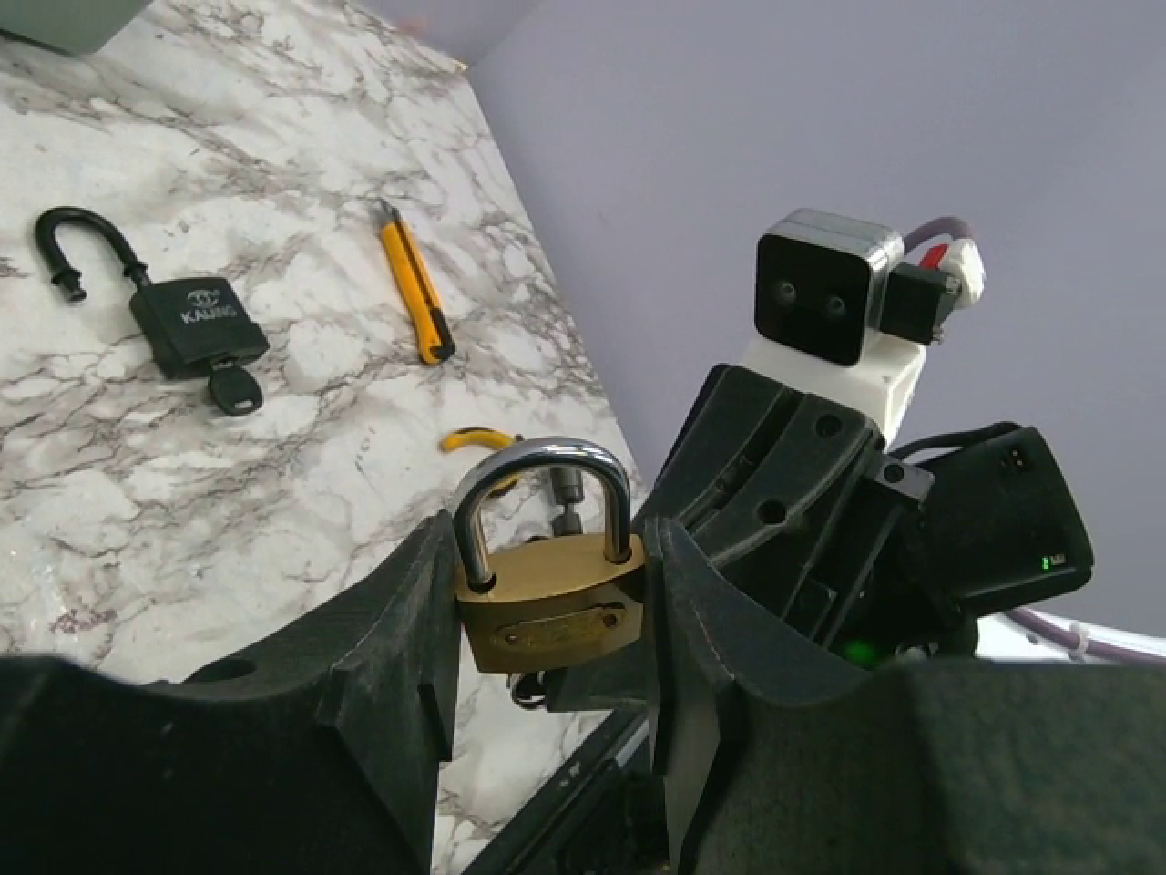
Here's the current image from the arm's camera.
> open gripper how much for the black-headed key seen at 234,389?
1.2 in.
> In this picture, how far from the camera is the black padlock seen at 197,321?
14.9 in.
> Which of these is closer to the viewer: the black-headed key seen at 234,389 or the yellow utility knife seen at 416,283?
The black-headed key.
> Compute the depth of the small brass padlock seen at 547,598 in camera coordinates.
5.0 in.
> distance the yellow utility knife seen at 416,283 and the black-headed key seen at 234,389
8.5 in.
